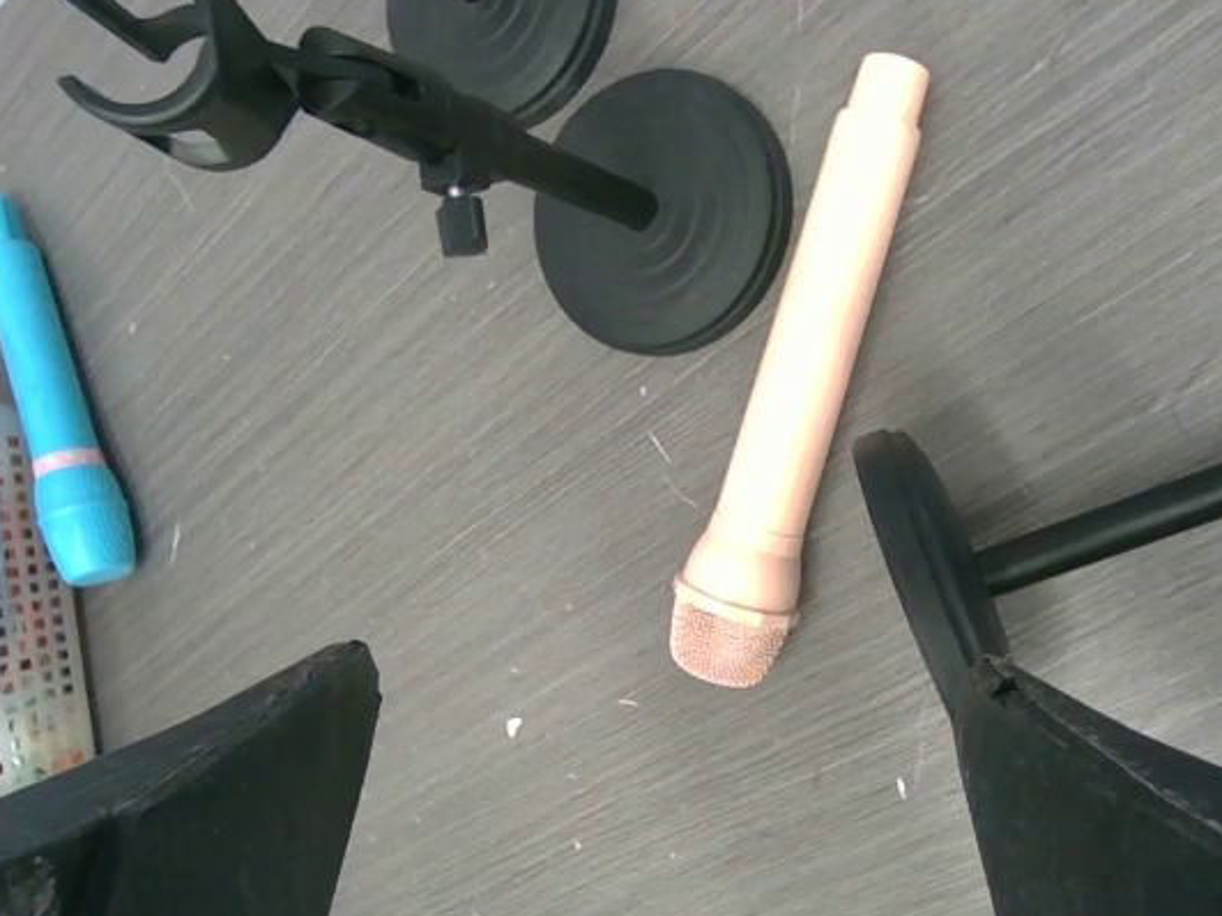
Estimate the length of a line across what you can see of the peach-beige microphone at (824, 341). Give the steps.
Real size ≈ 23.0 cm
Endpoints: (706, 680), (921, 65)
Size in pixels = √((921 − 706)² + (680 − 65)²) = 651 px
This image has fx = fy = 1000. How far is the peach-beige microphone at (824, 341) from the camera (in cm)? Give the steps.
Distance from the camera = focal length × real size / size in pixels = 1000 × 23.0 / 651 = 35.3 cm
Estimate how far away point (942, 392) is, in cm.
36.9
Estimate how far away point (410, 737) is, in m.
0.499
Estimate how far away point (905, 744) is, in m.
0.390
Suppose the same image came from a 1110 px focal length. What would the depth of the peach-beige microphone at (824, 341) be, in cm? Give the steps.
Distance from the camera = focal length × real size / size in pixels = 1110 × 23.0 / 651 = 39.2 cm
